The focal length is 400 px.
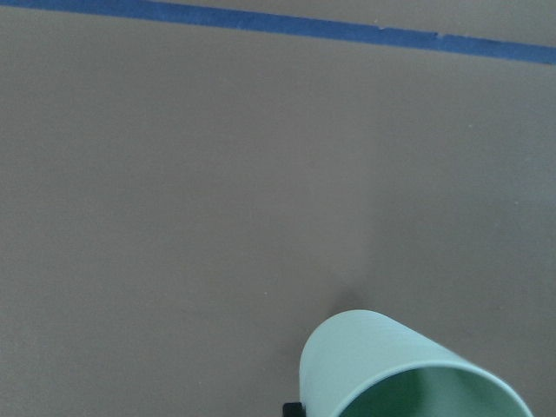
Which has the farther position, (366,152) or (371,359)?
(366,152)

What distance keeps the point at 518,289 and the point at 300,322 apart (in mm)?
124

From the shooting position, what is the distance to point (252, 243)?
0.704 feet

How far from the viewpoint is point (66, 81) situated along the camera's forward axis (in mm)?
205

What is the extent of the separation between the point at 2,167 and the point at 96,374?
117 millimetres

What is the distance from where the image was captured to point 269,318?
21.6cm

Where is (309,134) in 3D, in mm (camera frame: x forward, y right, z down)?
(215, 17, -41)

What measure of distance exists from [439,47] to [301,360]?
0.598 ft

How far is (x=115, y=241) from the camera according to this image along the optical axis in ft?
0.688

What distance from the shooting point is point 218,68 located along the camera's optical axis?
0.211 meters

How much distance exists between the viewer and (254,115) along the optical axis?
213 millimetres

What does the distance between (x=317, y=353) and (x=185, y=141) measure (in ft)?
0.409

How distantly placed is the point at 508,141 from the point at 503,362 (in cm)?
12.4

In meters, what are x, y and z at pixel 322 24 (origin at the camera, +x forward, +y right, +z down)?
(0.214, 0.024, -0.099)

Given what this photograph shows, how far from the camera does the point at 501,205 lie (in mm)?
224

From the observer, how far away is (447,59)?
0.220 m

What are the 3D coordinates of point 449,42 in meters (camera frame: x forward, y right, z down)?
(0.220, 0.094, -0.092)

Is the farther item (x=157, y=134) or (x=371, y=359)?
(x=157, y=134)

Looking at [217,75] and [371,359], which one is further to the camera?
[217,75]

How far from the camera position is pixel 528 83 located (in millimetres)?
224

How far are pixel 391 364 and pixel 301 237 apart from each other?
0.080 metres
